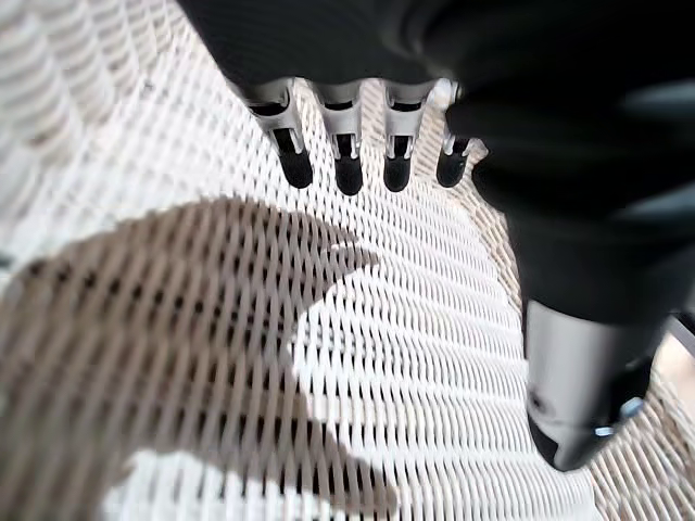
Query: Which is nearest the camera out of the spot at pixel (329,202) and the spot at pixel (413,113)?
Result: spot at pixel (413,113)
Query: Which is nearest the camera out of the spot at pixel (237,419) and the spot at pixel (34,370)?
Result: spot at pixel (34,370)
Query: Which is nearest the camera out of the spot at pixel (104,147) and the spot at pixel (187,421)?
Result: spot at pixel (187,421)
Query: Compute the norm of the vector from the spot at pixel (34,370) to the spot at pixel (329,202). Measure in cm. Just the number.
Result: 14.6
Query: depth of the spot at pixel (297,372)
Measure in cm. Just the number.
Result: 12.0
